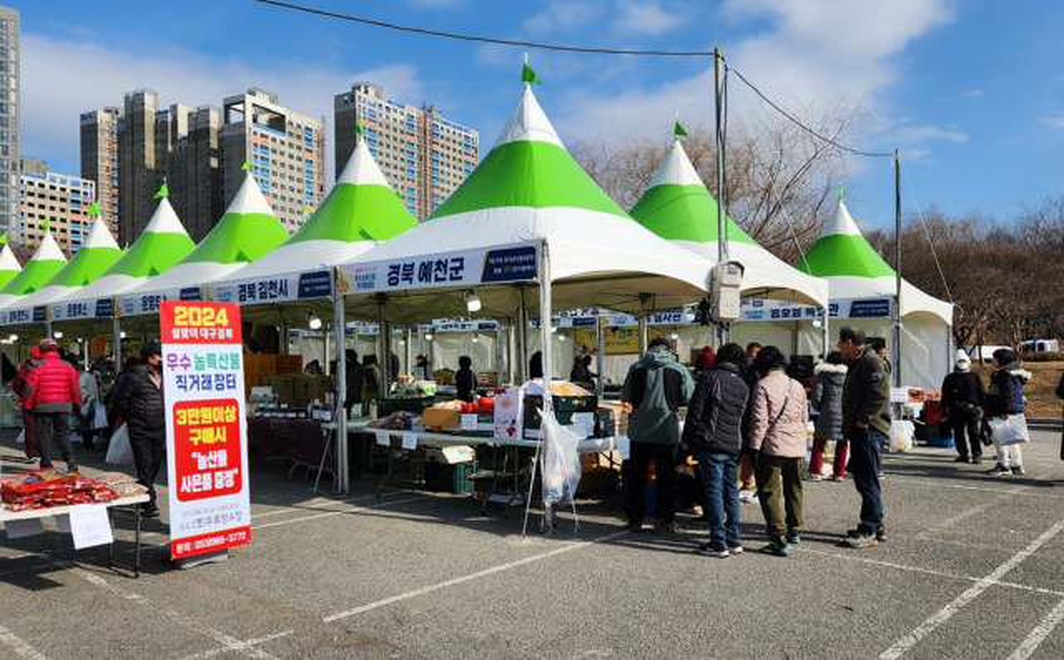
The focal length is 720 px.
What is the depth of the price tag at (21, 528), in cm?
485.9
